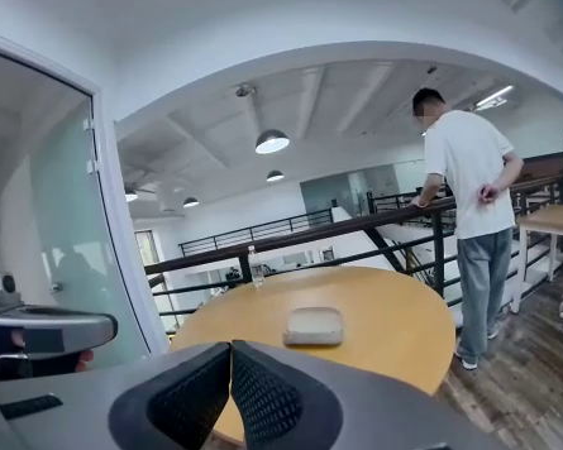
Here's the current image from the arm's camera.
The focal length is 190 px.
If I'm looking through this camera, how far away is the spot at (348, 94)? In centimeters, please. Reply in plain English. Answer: Looking through the camera, the spot at (348, 94) is about 397.5 cm away.
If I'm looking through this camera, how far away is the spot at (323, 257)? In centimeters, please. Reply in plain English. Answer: Looking through the camera, the spot at (323, 257) is about 600.8 cm away.
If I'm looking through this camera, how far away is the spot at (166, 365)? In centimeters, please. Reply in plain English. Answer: Looking through the camera, the spot at (166, 365) is about 5.9 cm away.
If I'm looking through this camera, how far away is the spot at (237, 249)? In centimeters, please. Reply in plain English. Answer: Looking through the camera, the spot at (237, 249) is about 115.0 cm away.
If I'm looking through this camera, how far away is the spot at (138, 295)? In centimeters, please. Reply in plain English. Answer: Looking through the camera, the spot at (138, 295) is about 93.3 cm away.
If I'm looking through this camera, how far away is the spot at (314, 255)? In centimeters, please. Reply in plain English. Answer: Looking through the camera, the spot at (314, 255) is about 608.9 cm away.
